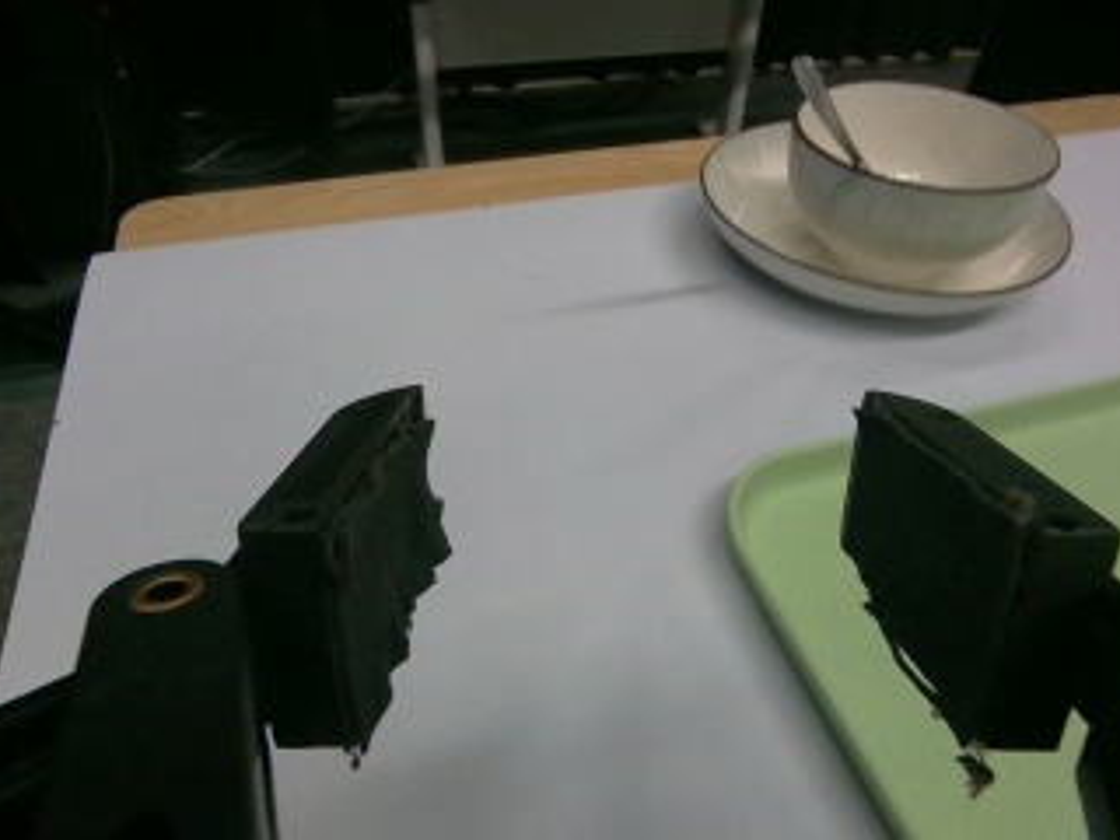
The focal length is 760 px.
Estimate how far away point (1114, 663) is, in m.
0.069
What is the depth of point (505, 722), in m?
0.211
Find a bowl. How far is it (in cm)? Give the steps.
Position in the image: (950, 190)
Edges: (789, 171), (1055, 171)
Span in pixels = 1055 - 789 = 266 px
Actual span: about 11.1 cm
Distance from the camera = focal length * actual span / span in pixels = 760 * 11.1 / 266 = 31.7 cm
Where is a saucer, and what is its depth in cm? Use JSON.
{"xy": [894, 288], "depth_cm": 32.2}
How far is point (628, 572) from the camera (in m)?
0.249
